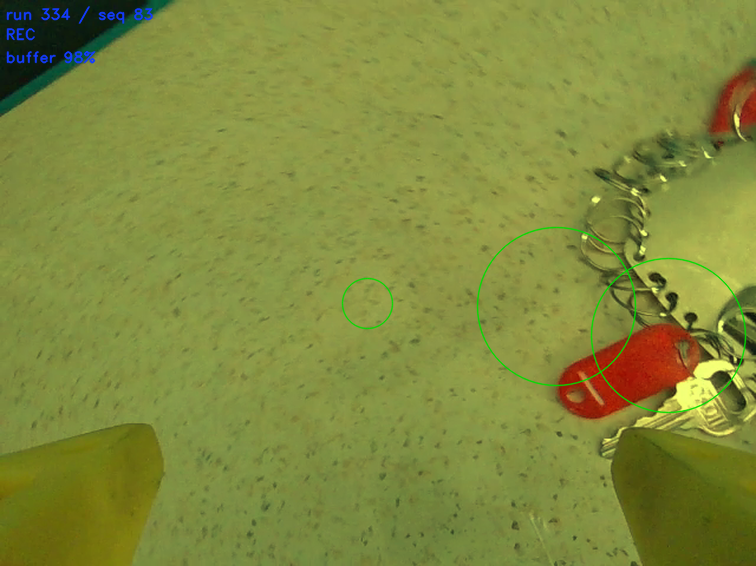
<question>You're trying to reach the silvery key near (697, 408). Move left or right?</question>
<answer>Right.</answer>
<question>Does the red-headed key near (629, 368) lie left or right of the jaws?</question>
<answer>Right.</answer>
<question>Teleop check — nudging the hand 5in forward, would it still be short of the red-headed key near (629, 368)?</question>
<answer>No.</answer>
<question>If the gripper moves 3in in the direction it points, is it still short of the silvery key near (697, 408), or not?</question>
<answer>No.</answer>
